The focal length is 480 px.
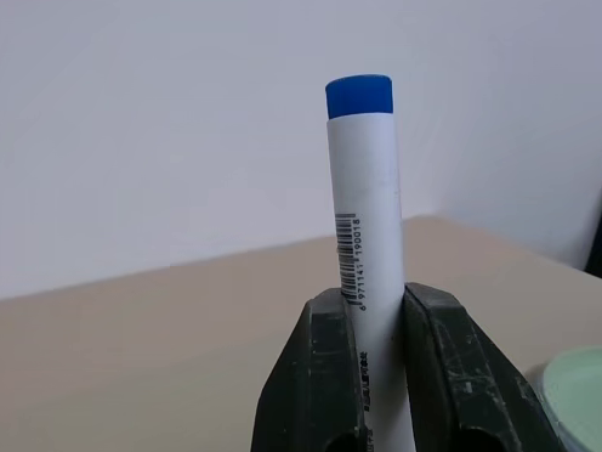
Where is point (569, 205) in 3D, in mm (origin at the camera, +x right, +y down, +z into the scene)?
(600, -45, 1033)

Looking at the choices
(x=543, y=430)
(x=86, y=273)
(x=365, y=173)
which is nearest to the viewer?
(x=543, y=430)

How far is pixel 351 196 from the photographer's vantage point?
92mm

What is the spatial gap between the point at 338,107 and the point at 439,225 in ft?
2.363

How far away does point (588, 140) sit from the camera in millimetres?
978

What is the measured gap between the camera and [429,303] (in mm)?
85

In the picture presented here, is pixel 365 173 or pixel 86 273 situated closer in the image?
pixel 365 173

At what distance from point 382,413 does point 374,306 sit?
22 millimetres

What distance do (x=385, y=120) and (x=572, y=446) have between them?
33.9cm

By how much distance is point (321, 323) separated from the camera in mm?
81

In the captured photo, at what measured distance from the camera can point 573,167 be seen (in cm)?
98.6

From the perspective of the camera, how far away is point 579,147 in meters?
0.973

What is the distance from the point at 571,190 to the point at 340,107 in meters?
1.093

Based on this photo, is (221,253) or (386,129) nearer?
(386,129)

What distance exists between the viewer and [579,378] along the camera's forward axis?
15.88 inches

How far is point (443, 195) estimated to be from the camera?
32.98 inches

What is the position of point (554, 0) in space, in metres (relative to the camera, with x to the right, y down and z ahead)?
(0.431, -0.385, 0.803)

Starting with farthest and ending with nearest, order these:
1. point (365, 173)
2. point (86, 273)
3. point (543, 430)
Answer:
point (86, 273) > point (365, 173) > point (543, 430)

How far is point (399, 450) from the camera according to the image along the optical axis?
9.4 cm

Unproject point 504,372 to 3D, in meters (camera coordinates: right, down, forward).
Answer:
(0.029, 0.021, 0.066)

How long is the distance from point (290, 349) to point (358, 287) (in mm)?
22
